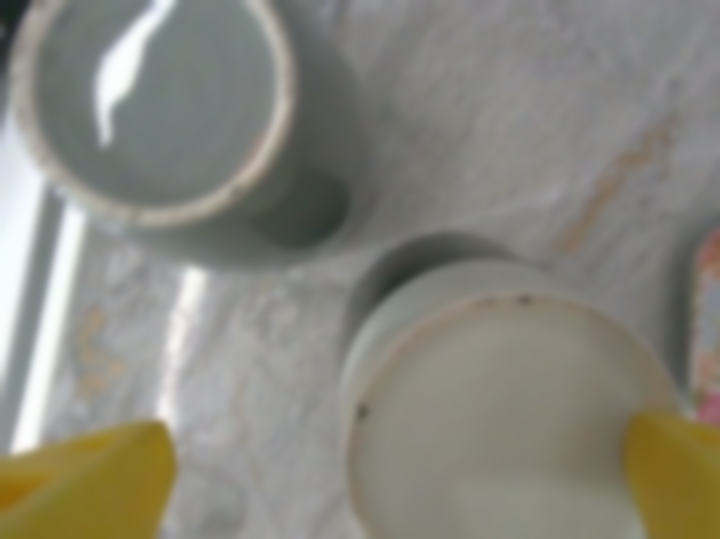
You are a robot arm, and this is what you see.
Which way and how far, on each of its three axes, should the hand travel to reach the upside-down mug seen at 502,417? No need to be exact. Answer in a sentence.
The three-part move needed to put the fingertips on the upside-down mug seen at 502,417 is 2 cm to the right, 1 cm up and 0 cm back.
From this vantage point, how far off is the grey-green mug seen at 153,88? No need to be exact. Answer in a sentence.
The distance from the camera to the grey-green mug seen at 153,88 is 9 cm.
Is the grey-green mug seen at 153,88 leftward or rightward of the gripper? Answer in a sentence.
Relative to the end effector, the grey-green mug seen at 153,88 falls on the left.
